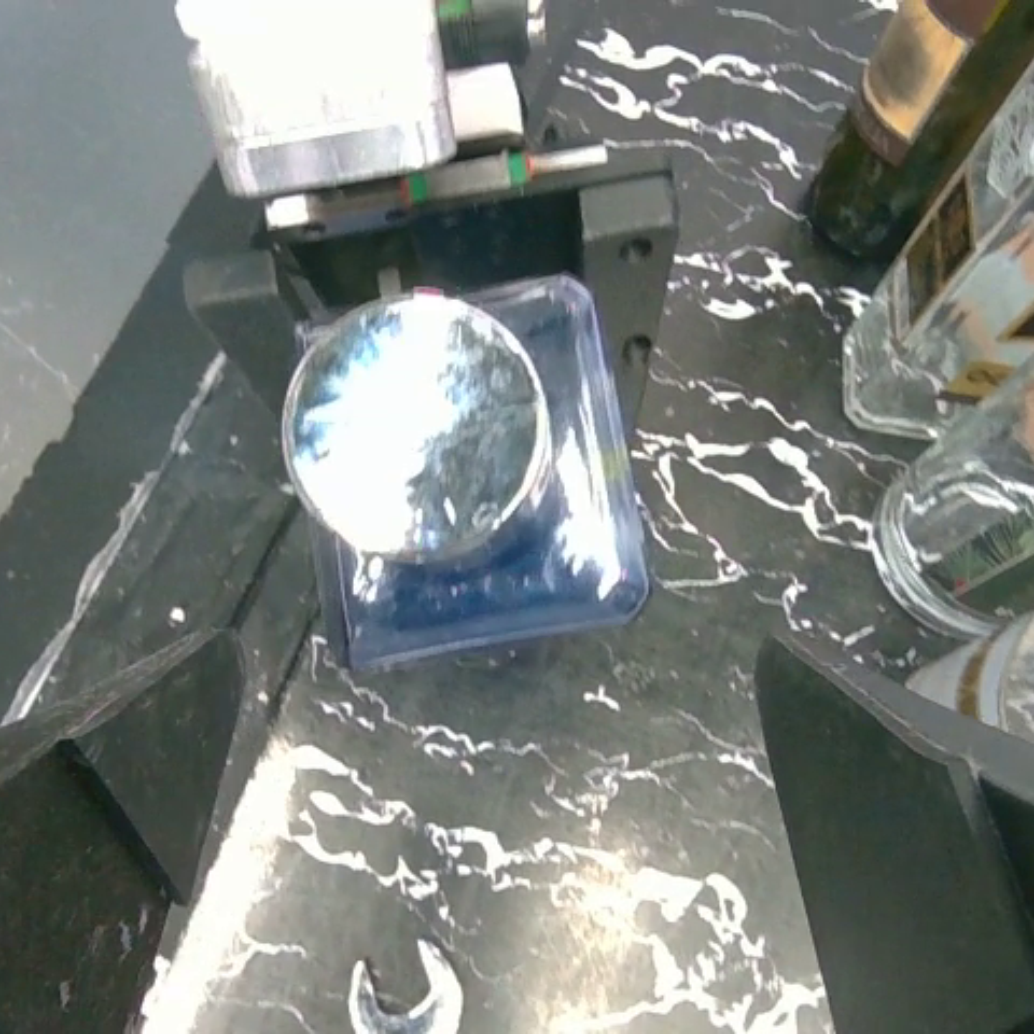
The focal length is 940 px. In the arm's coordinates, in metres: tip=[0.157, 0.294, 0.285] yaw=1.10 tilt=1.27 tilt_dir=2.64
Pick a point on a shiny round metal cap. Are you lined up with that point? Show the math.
Shiny round metal cap: pixel (416, 431)
Going straight down, the gripper lands at: (436, 813)
Error right in the picture: about -0.014 m
Error up in the picture: about 0.021 m
Picture right, in the arm's axes = (cos(yaw), sin(yaw)) = (cos(1.10), sin(1.10)) = (0.454, 0.891)
Picture up, in the arm's axes = (-sin(yaw), cos(yaw)) = (-0.891, 0.454)
Move = error right * picture right + error up * picture up = -0.014 * (0.454, 0.891) + 0.021 * (-0.891, 0.454) = (-0.025, -0.003) m
Target = tip + move = (0.157, 0.294) + (-0.025, -0.003) = (0.132, 0.291) m
Length of the move = sqrt((-0.025)^2 + (-0.003)^2) = 0.025 m
Lined up (within 0.02 m)? 0.025 >= 0.02, so no
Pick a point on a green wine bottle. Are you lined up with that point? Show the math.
Green wine bottle: pixel (955, 52)
Going straight down, the gripper lands at: (436, 813)
Error right in the picture: about 0.211 m
Error up in the picture: about 0.300 m
Picture right, in the arm's axes = (cos(yaw), sin(yaw)) = (cos(1.10), sin(1.10)) = (0.454, 0.891)
Picture up, in the arm's axes = (-sin(yaw), cos(yaw)) = (-0.891, 0.454)
Move = error right * picture right + error up * picture up = 0.211 * (0.454, 0.891) + 0.300 * (-0.891, 0.454) = (-0.172, 0.324) m
Target = tip + move = (0.157, 0.294) + (-0.172, 0.324) = (-0.015, 0.618) m
Length of the move = sqrt((-0.172)^2 + 0.324^2) = 0.367 m
Lined up (within 0.02 m)? 0.367 >= 0.02, so no
